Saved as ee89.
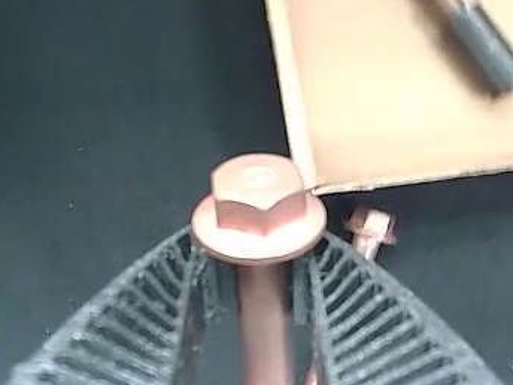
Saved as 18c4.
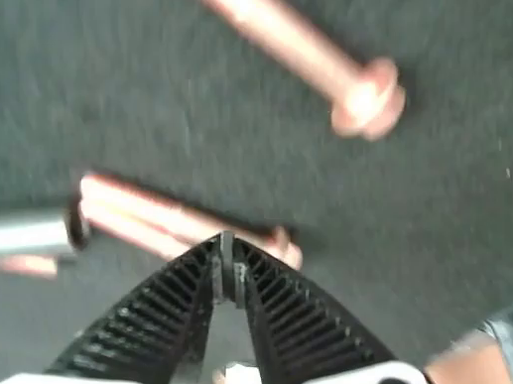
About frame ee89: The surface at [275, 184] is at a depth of 0.12 m.
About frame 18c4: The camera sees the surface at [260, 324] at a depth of 0.10 m.
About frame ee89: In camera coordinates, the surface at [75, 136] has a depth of 0.24 m.
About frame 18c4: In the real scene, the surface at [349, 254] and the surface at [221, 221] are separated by 0.05 m, point to point.
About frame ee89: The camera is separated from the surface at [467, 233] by 0.24 m.
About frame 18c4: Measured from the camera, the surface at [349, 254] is 0.18 m away.
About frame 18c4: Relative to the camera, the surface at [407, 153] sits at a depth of 0.15 m.
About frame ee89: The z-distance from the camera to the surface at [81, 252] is 0.24 m.
